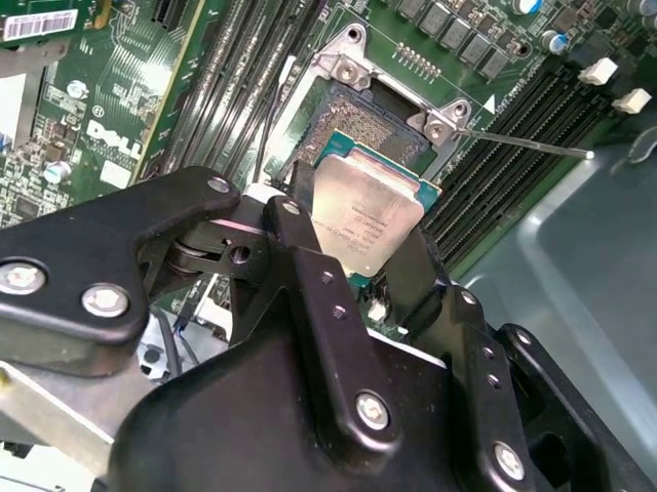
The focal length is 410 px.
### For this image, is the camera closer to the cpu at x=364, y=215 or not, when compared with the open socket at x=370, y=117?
Yes.

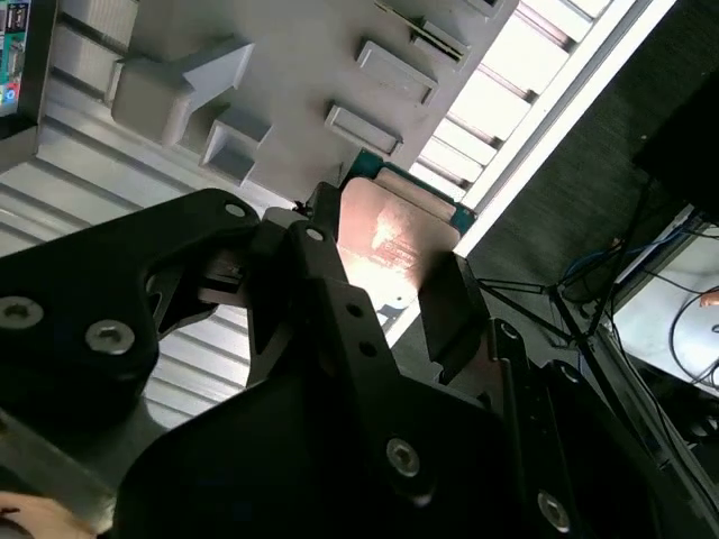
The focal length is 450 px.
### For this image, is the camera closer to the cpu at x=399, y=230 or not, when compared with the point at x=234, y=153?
Yes.

